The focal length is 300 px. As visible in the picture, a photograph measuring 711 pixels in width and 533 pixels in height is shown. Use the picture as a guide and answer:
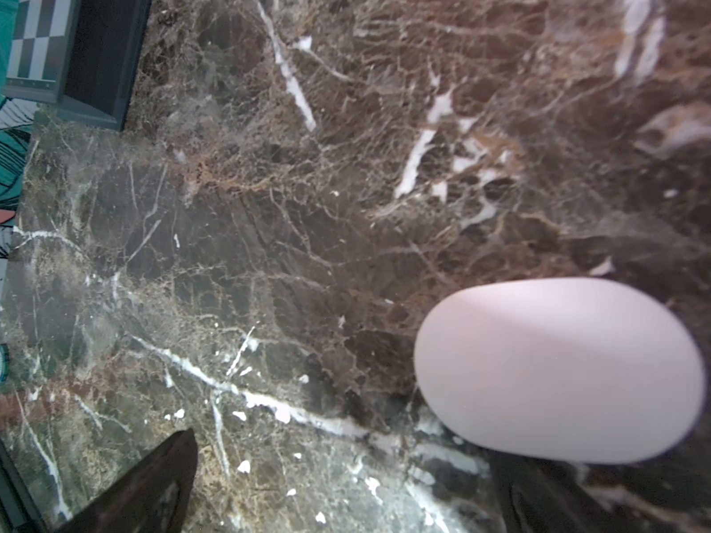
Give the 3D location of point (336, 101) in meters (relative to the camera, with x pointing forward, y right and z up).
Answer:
(0.138, -0.009, 0.070)

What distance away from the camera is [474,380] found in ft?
0.264

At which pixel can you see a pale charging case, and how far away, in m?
[559,369], 0.073 m

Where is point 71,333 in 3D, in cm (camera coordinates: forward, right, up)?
(23.3, -23.3, -5.2)

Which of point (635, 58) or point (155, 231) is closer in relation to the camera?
point (635, 58)

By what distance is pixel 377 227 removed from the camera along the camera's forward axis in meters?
0.123

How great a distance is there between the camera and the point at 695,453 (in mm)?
80

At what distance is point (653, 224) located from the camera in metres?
0.088

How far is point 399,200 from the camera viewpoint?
120mm

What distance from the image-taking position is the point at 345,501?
0.391 feet

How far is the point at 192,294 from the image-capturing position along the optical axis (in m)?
0.171

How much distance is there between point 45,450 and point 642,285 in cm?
40.6

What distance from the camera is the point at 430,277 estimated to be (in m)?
0.112

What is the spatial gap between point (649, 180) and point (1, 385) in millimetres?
521

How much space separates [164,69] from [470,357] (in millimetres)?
250

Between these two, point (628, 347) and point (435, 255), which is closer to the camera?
point (628, 347)

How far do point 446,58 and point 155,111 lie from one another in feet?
0.634

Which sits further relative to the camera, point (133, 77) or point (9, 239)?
point (9, 239)
